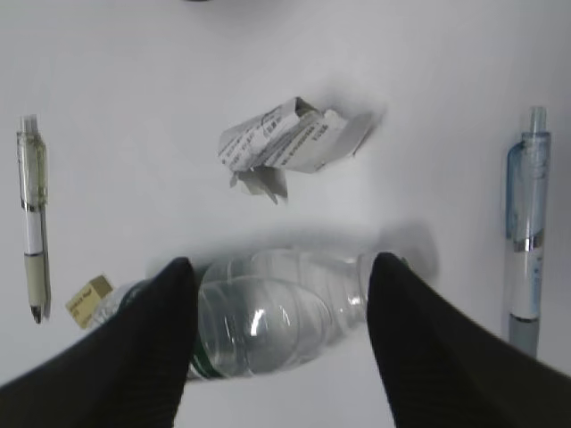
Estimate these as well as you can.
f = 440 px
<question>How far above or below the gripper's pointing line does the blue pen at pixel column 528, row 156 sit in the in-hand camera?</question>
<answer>1.1 centimetres up</answer>
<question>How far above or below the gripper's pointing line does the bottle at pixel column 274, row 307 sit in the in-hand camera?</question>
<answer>5.5 centimetres down</answer>
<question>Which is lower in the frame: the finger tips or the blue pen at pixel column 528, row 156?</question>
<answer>The finger tips</answer>
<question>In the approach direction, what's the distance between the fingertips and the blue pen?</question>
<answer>7.5 centimetres</answer>
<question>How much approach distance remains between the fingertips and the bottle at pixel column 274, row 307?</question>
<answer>6.1 centimetres</answer>
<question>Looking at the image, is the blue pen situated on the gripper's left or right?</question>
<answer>Right</answer>
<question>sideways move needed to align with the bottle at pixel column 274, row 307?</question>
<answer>0.3 centimetres to the left</answer>
